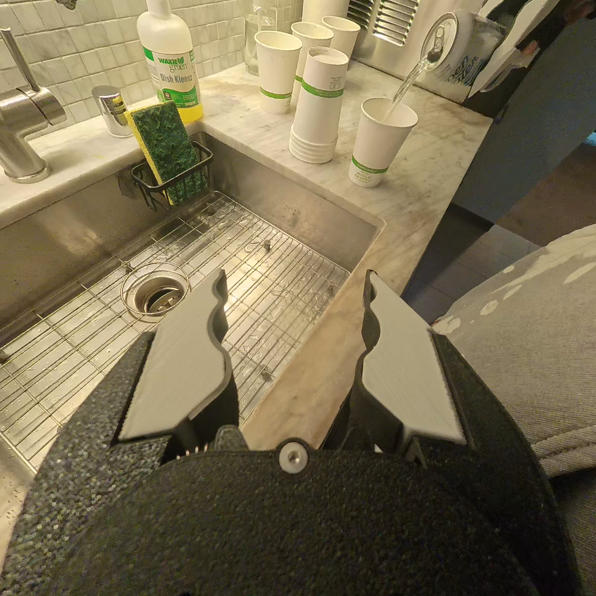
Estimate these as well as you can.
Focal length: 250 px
<question>hey which is further back, point 422,435 or the worktop at 416,193</question>
<answer>the worktop at 416,193</answer>
<question>The caddy at 174,183 is how far from the camera? I need it in centimetres. Roughly is fine.</question>
<answer>approximately 45 centimeters</answer>
<question>Camera-to-point 565,411 range? I need it in centimetres. Roughly is fine.</question>
<answer>approximately 12 centimeters</answer>
<question>closest to cam between point 493,171 and point 460,358?</question>
<answer>point 460,358</answer>
<question>Depth ordering question: point 18,260 in front of point 11,118 relative to the camera? Answer yes or no.</question>
<answer>no</answer>
<question>What distance separates point 493,171 from point 11,118? I need it in centimetres. Roughly is fine.</question>
<answer>approximately 208 centimeters</answer>
